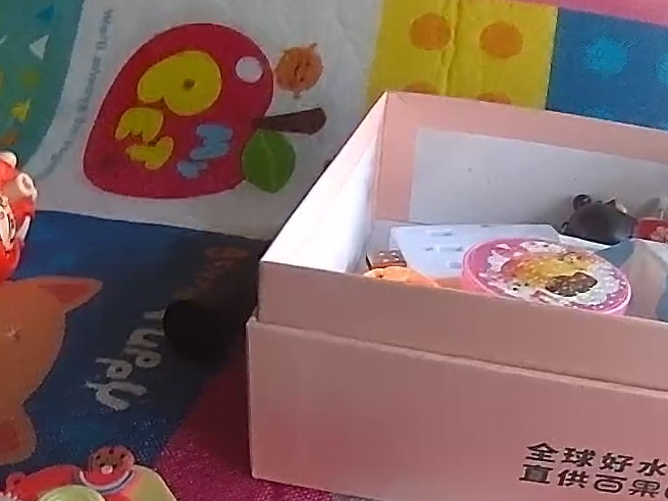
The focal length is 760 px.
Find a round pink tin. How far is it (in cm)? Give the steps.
Position in the image: (549, 272)
Endpoints: (464, 257), (630, 286)
Size in pixels = √((630 - 464)² + (286 - 257)²) = 169 px
Real size ≈ 5.5 cm
Distance from the camera = focal length × real size / size in pixels = 760 × 5.5 / 169 = 24.7 cm
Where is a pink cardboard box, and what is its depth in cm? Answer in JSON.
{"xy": [384, 392], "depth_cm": 19.0}
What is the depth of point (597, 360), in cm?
18.1
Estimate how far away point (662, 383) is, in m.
0.183
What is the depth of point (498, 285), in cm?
23.2
